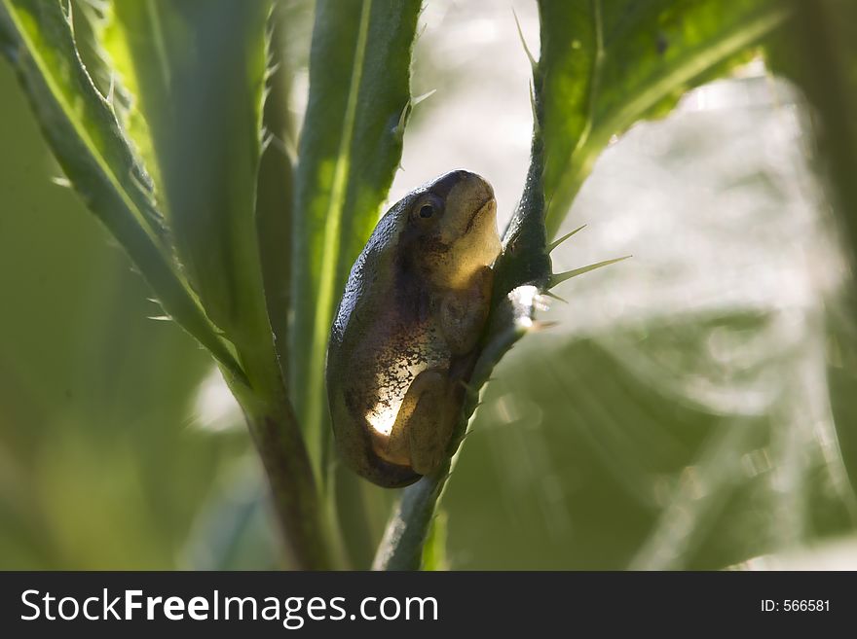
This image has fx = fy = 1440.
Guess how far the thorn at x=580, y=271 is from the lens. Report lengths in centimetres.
I'd estimate 7.1 centimetres.
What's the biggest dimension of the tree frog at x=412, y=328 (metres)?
0.019 metres end to end.
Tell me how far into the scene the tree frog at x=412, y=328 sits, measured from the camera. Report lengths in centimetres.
Depth: 8.7 centimetres.
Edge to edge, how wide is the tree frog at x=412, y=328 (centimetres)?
Somewhere near 0.8 centimetres.
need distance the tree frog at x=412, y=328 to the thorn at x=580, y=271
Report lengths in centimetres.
approx 1.8 centimetres
